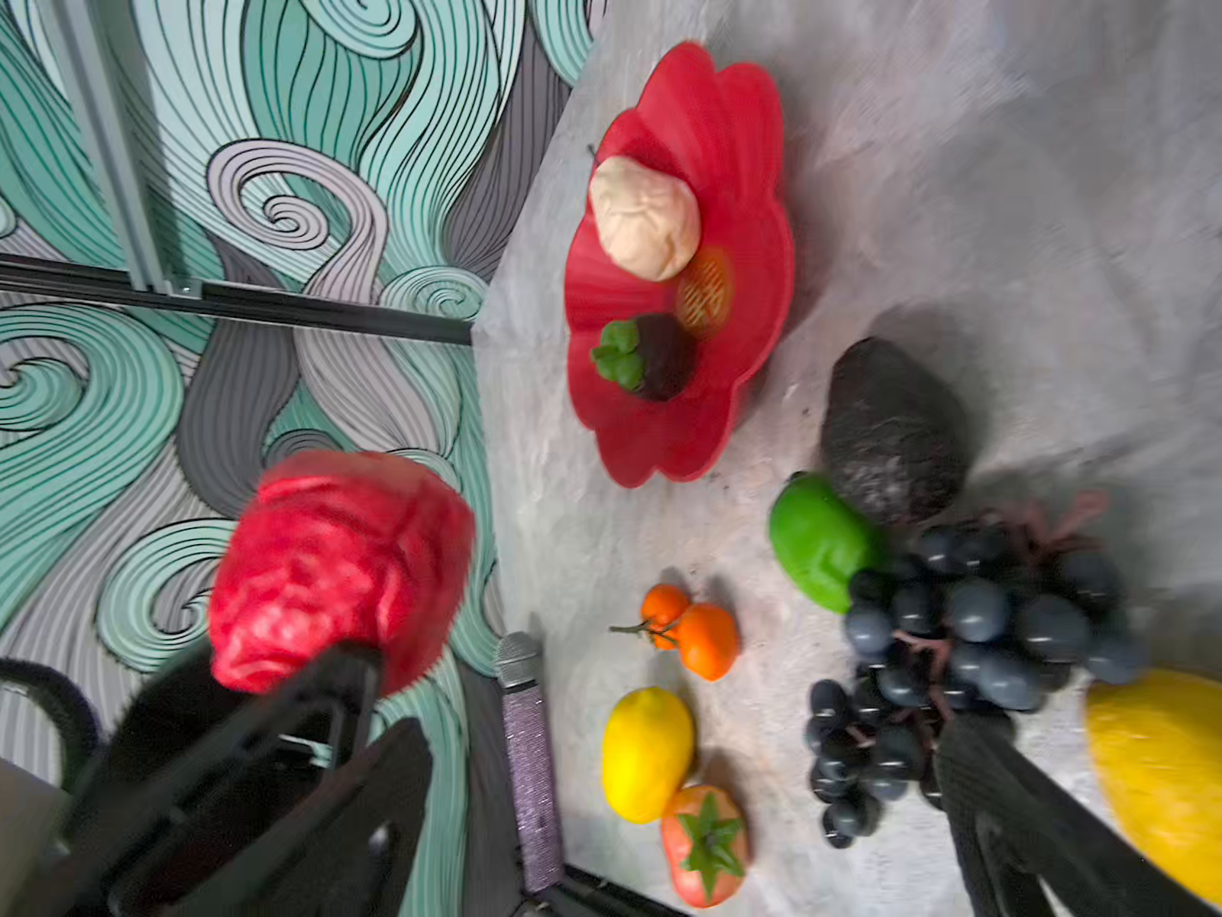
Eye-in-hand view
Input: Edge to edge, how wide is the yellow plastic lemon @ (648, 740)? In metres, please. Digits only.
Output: 0.060
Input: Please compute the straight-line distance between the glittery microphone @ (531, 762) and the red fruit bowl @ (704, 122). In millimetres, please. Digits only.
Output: 592
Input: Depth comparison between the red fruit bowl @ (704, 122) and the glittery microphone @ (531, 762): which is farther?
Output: glittery microphone
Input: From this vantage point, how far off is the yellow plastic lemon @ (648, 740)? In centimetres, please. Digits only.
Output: 33.9
